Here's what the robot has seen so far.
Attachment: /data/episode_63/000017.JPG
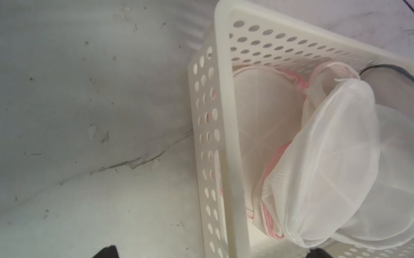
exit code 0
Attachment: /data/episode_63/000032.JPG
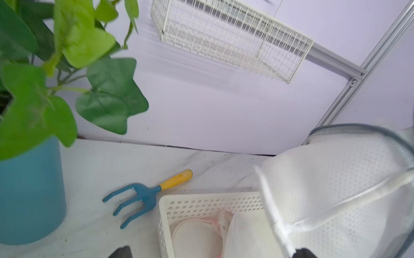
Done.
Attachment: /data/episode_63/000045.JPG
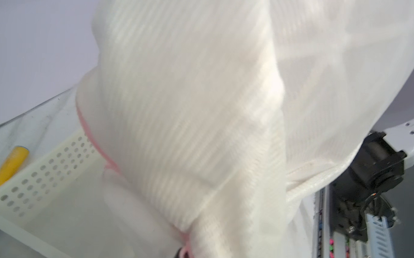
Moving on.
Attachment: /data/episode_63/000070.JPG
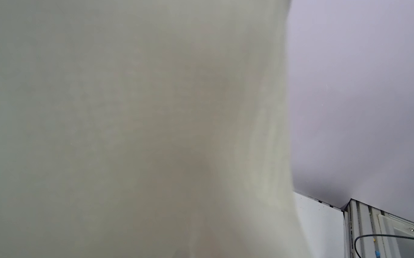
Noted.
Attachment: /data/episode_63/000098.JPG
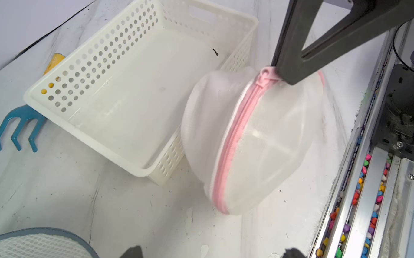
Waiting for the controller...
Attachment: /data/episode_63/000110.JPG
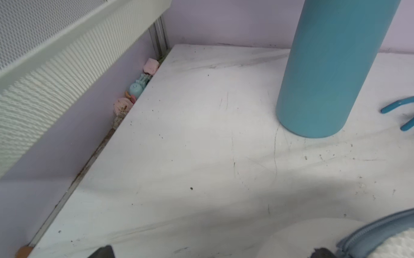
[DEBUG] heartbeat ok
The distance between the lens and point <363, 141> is 28 cm.
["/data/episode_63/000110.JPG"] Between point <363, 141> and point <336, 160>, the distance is 6 cm.
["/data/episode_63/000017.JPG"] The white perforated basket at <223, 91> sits 13 cm from the camera.
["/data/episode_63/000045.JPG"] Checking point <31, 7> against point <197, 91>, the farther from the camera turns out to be point <31, 7>.
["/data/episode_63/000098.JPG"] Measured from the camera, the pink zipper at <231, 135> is 14 cm away.
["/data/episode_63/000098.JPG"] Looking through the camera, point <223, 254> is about 28 cm away.
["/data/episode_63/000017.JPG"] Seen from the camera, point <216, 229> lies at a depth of 17 cm.
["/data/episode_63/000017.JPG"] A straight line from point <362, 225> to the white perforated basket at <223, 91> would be 23 cm long.
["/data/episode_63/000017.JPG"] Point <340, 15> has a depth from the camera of 36 cm.
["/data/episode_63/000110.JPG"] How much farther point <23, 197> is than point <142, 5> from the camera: 4 cm.
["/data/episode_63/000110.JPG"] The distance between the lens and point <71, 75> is 16 cm.
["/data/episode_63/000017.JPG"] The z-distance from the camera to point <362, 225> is 22 cm.
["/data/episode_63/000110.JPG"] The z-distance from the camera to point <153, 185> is 27 cm.
